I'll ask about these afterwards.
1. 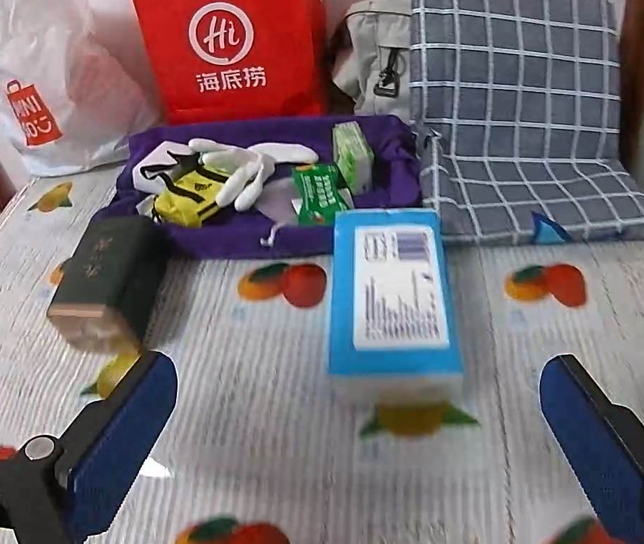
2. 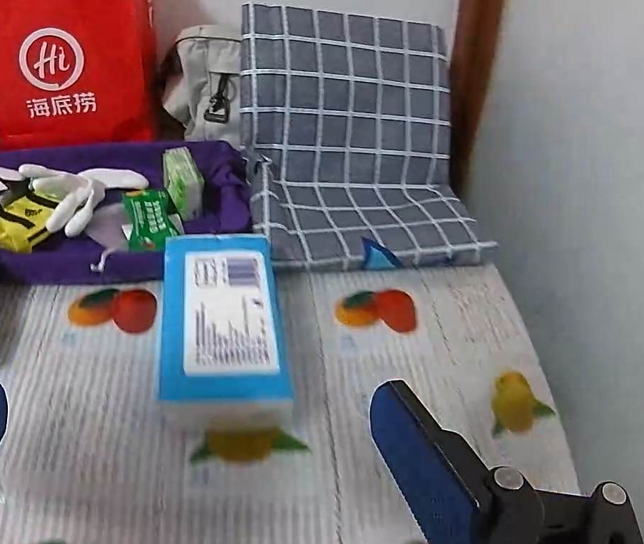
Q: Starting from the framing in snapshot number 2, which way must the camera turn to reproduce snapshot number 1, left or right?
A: left
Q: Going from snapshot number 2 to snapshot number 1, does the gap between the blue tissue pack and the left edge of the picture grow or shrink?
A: grow
